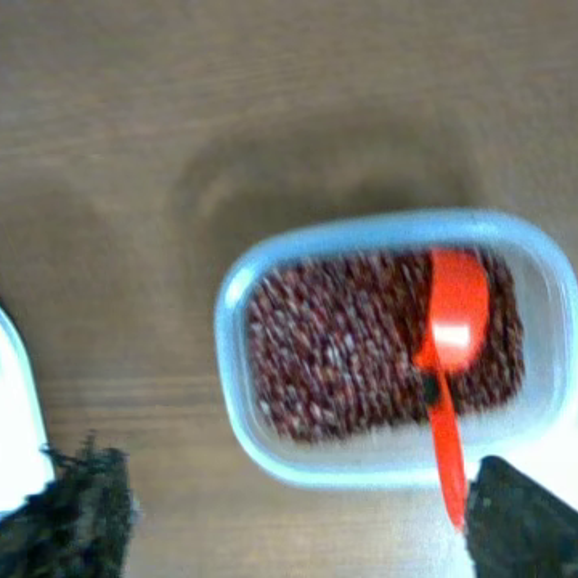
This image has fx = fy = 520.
The bowl at pixel (382, 458) sits 165 mm from the gripper's fingertips.
The arm's lateral step to align the jaws with the scoop is 68 mm to the right.
The fingertips would draw level with the scoop after a forward move of 139 mm.
